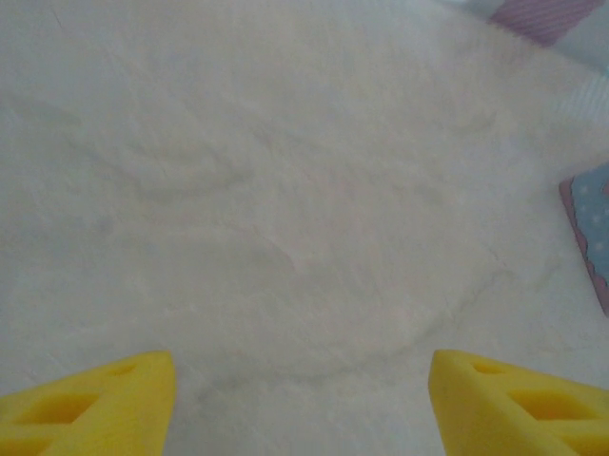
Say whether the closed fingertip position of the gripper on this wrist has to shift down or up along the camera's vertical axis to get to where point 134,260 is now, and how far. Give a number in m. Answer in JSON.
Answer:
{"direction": "up", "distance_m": 0.019}

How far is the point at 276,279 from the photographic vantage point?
0.21 meters

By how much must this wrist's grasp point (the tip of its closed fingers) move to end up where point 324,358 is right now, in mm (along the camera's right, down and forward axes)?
(14, 37, 114)

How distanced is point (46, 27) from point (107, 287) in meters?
0.15

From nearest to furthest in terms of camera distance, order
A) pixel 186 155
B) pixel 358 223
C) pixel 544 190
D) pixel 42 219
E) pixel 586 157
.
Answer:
pixel 42 219
pixel 186 155
pixel 358 223
pixel 544 190
pixel 586 157

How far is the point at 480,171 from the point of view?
0.987 ft

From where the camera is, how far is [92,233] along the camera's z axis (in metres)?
0.18

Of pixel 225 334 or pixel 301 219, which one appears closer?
pixel 225 334

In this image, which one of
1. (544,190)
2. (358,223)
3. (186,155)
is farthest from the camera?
(544,190)

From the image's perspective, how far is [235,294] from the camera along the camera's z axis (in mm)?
200

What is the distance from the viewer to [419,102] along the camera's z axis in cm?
30.1

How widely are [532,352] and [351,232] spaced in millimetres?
157

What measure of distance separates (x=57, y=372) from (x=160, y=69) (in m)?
0.17

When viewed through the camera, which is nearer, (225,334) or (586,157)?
(225,334)

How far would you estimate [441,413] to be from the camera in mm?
88

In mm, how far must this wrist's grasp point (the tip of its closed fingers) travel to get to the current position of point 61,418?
52

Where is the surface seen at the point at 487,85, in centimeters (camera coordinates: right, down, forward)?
(17.5, -13.4, 34.3)

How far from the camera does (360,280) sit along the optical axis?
0.753 ft

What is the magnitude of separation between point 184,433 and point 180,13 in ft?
0.82

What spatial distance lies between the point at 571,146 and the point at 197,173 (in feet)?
1.17

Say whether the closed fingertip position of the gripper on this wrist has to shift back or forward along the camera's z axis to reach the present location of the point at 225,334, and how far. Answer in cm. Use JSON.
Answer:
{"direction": "forward", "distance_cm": 9.9}

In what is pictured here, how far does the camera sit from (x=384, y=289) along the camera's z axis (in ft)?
0.77

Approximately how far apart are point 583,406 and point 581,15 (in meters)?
0.47

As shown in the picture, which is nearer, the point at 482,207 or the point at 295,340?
the point at 295,340

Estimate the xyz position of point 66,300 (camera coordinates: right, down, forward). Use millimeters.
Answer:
(-108, 33, 172)

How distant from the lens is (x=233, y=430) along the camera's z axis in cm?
17.9

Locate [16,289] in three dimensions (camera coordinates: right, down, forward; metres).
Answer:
(-0.127, 0.027, 0.166)
